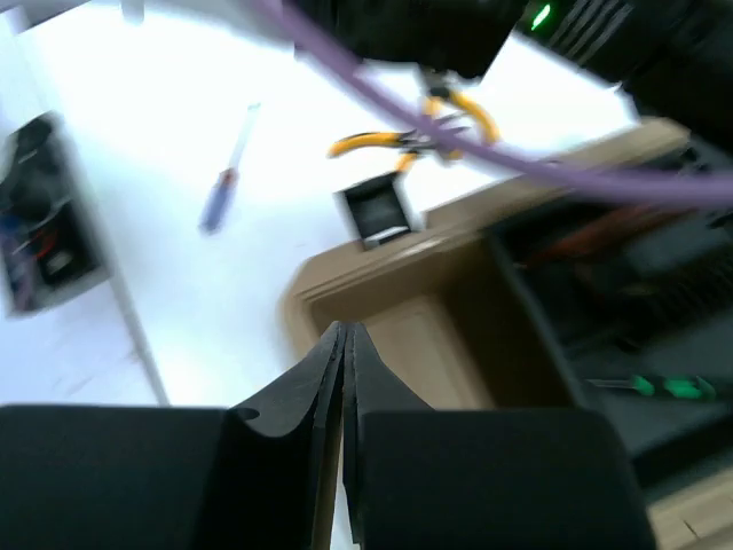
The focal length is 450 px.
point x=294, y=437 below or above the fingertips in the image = below
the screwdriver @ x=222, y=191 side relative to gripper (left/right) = left
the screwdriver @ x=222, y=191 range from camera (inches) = 20.4
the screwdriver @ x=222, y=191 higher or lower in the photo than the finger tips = higher
